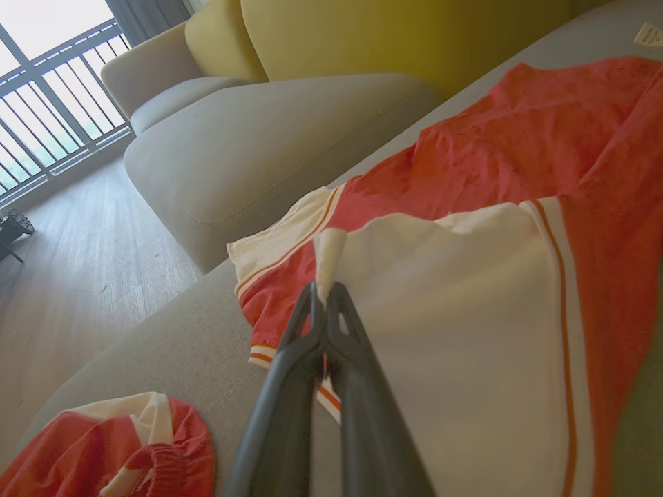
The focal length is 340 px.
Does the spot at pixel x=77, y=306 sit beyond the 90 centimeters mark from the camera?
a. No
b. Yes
b
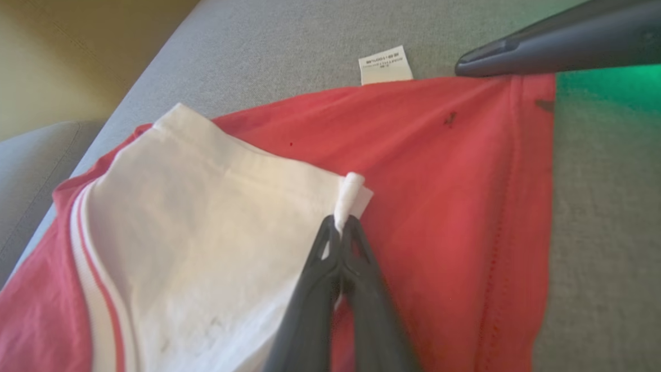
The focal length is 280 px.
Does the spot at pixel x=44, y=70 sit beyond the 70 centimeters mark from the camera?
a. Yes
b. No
b
